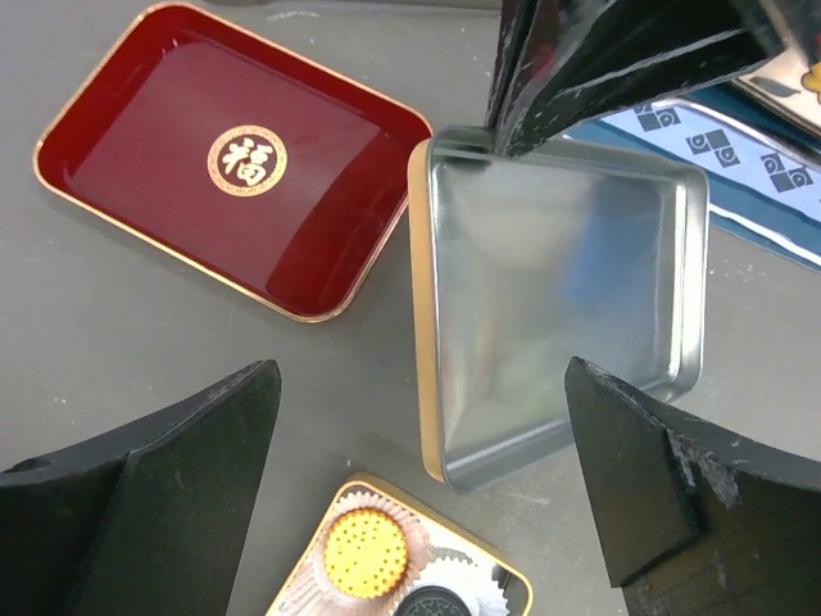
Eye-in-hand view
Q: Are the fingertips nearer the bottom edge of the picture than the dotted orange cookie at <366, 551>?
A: no
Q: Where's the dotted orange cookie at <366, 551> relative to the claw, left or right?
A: left
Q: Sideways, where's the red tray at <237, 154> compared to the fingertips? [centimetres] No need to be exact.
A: left by 13 cm
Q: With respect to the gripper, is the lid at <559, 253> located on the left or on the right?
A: right
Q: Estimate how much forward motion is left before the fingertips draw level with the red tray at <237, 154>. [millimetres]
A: 231 mm
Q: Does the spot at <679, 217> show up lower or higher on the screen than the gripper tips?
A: higher
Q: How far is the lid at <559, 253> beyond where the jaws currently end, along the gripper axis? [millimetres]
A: 73 mm
